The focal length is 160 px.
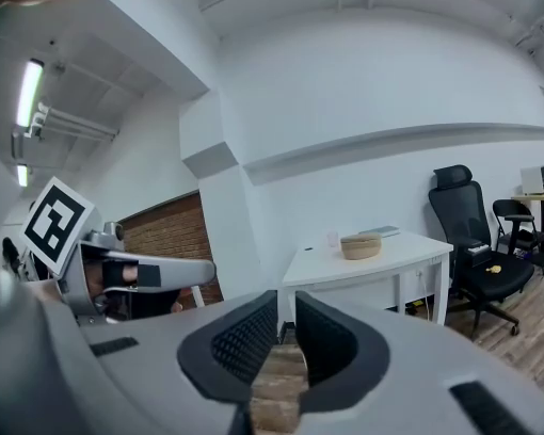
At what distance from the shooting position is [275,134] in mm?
1109

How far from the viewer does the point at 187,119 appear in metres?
1.126

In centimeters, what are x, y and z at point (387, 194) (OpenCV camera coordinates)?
(88.9, -17.5, 105.4)

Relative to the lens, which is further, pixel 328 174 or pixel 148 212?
pixel 148 212

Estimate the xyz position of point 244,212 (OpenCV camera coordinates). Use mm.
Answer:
(-201, -35, 1182)

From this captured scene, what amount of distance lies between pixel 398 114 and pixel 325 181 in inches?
30.39

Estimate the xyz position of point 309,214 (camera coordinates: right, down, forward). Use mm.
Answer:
(297, -21, 1236)

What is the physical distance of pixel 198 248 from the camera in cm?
158.7

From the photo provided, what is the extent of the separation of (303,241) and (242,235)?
479mm

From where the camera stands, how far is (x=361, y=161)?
1.100 metres

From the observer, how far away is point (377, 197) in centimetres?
108.0

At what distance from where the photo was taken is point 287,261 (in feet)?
4.286

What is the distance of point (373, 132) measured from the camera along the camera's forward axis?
92.7 cm

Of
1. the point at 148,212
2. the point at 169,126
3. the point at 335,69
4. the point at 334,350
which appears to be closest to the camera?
the point at 334,350

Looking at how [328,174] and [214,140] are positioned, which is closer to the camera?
[214,140]

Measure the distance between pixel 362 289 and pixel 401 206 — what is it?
2.405 ft

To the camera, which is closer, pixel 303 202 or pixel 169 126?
pixel 303 202

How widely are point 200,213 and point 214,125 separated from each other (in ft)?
2.799

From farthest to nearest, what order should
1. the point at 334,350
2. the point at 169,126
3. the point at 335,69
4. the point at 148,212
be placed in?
the point at 148,212
the point at 169,126
the point at 335,69
the point at 334,350

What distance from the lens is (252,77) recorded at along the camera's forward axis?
43.83 inches

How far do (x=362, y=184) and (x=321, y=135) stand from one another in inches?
19.03

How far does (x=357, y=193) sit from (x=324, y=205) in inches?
10.78

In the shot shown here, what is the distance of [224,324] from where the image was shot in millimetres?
66
